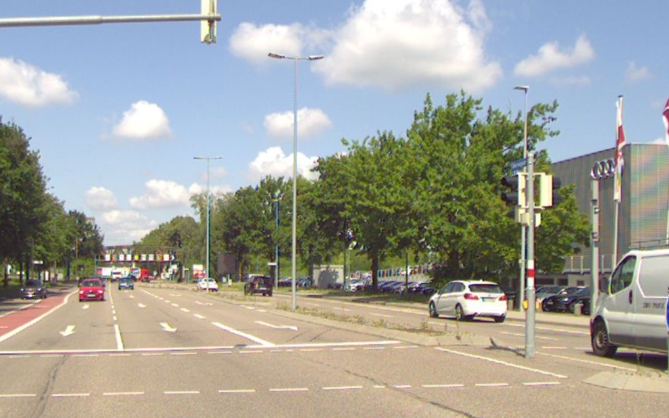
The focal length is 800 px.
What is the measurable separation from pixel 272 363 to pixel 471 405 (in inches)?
193

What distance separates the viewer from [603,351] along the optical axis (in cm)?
1582

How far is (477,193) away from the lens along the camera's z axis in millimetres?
41850

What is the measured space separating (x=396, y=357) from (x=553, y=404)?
16.4 feet

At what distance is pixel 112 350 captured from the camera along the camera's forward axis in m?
16.7

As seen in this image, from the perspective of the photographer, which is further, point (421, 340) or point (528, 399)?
point (421, 340)

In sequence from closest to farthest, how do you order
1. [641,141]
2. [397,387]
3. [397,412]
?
1. [397,412]
2. [397,387]
3. [641,141]

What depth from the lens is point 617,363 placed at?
14.1 meters

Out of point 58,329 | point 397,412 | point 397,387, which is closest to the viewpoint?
point 397,412

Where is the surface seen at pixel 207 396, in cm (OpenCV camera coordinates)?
(-168, 238, 1036)

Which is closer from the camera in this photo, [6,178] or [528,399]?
[528,399]

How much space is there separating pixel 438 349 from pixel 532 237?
1229 inches

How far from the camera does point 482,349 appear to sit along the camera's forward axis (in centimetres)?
1617

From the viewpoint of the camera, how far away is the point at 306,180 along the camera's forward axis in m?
61.7

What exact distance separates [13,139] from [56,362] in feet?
184

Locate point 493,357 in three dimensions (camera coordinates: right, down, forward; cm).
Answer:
(275, 254, 1470)

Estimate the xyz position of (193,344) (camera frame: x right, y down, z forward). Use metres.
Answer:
(-3.21, 2.95, 17.80)

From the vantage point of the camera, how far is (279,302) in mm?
33783

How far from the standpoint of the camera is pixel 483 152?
48.1 meters

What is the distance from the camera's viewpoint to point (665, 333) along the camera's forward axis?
11646 millimetres

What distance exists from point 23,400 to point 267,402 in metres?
3.11

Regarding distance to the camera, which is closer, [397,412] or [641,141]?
[397,412]

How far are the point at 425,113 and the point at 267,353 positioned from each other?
124ft
